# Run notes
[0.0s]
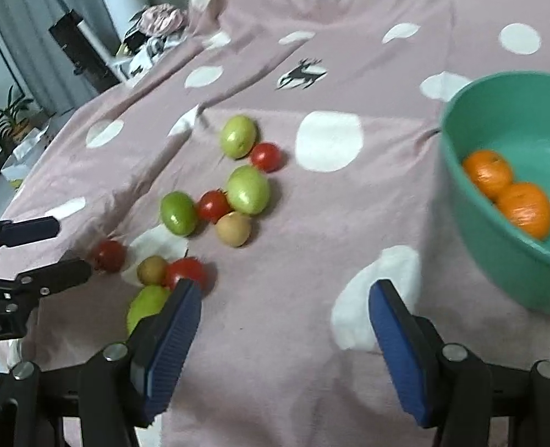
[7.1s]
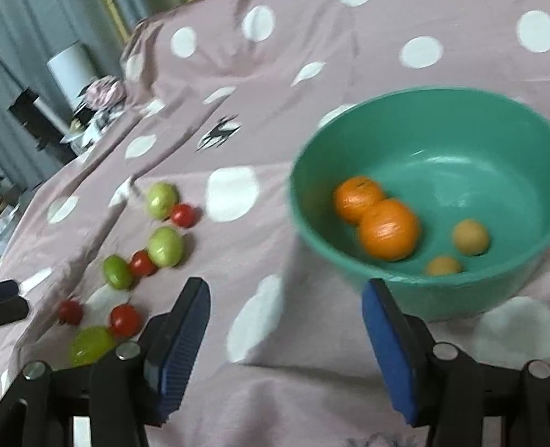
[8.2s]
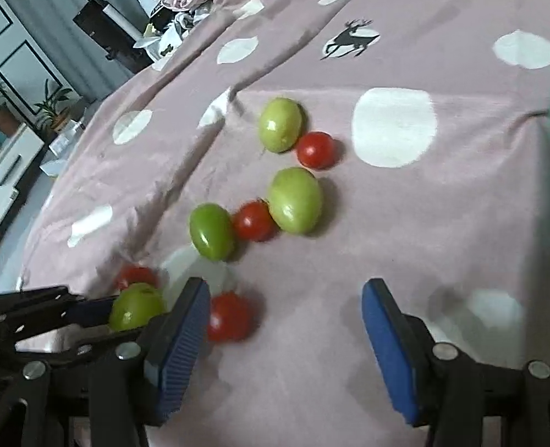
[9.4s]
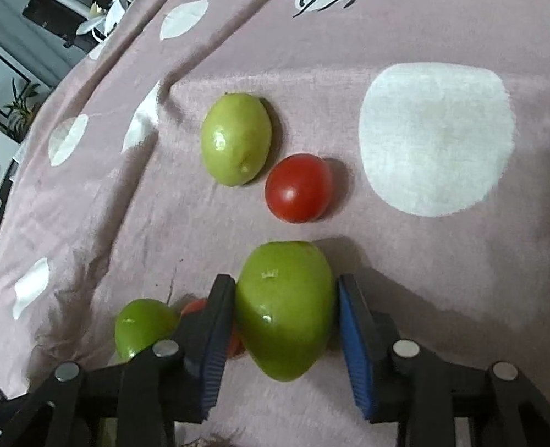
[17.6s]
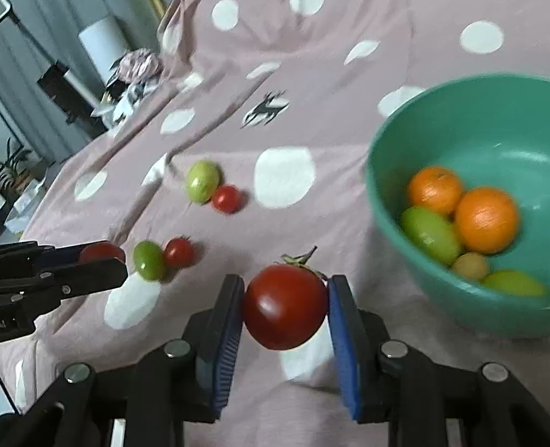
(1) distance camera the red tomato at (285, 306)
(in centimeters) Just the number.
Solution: 10.6
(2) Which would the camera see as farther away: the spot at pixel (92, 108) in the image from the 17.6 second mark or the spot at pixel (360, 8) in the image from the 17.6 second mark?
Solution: spot at pixel (92, 108) in the image from the 17.6 second mark
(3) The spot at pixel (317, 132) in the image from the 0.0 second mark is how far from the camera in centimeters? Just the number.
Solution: 31.6
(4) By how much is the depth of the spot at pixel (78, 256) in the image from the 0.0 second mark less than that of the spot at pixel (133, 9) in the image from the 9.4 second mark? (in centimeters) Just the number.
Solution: 9.7
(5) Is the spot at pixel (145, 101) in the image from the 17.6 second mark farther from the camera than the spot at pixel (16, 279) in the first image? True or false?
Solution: true
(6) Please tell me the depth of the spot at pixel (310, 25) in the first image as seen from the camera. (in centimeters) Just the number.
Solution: 56.5
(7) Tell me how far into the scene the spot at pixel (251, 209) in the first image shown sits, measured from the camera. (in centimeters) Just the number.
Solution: 27.0
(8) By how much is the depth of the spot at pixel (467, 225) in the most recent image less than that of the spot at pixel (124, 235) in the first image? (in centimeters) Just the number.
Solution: 11.7
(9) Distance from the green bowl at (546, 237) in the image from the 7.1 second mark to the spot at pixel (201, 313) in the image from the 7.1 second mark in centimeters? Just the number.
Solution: 16.2
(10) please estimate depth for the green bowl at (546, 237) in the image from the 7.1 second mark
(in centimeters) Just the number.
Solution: 12.9
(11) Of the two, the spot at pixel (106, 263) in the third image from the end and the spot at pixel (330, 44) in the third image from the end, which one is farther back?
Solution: spot at pixel (330, 44) in the third image from the end
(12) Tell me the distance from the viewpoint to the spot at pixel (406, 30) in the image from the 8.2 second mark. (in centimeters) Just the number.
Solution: 31.3
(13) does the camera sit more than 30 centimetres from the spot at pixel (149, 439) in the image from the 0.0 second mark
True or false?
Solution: false
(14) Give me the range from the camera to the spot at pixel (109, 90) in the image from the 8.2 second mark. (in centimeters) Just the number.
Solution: 188.2
